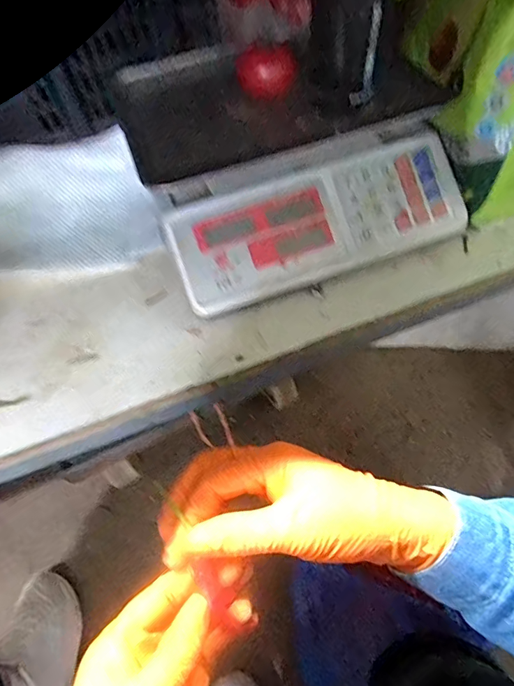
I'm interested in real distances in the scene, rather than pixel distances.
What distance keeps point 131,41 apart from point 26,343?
1.274 feet

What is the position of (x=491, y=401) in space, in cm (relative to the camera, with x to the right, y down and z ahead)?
(47.2, 11.8, 82.5)

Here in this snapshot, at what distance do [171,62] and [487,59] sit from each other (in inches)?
13.61

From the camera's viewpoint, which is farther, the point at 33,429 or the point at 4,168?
the point at 4,168

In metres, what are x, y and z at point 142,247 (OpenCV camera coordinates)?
(-0.142, -0.118, 0.506)

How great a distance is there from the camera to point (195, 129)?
1.576ft

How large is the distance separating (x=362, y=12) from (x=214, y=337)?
1.091 feet

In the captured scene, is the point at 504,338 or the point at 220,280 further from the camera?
the point at 504,338

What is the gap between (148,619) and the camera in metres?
0.22

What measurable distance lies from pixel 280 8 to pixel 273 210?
0.51 metres

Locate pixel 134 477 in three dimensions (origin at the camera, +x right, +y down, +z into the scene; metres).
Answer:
(-0.215, 0.236, 0.718)

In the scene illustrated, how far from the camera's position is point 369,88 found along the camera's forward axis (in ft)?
1.40

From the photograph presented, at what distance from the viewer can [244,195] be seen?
434 millimetres

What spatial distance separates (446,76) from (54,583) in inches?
35.12

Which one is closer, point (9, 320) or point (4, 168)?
point (9, 320)

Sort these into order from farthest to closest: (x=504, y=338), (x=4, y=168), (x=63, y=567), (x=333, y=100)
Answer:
(x=504, y=338) → (x=63, y=567) → (x=4, y=168) → (x=333, y=100)

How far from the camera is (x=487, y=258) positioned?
0.47 metres

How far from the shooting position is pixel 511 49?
0.36m

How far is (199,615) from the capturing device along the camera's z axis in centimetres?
21.3

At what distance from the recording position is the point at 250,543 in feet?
0.69

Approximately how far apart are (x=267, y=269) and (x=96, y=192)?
28.6cm

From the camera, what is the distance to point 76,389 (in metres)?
0.41

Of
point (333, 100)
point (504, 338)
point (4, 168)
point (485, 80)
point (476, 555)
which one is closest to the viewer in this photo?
point (476, 555)
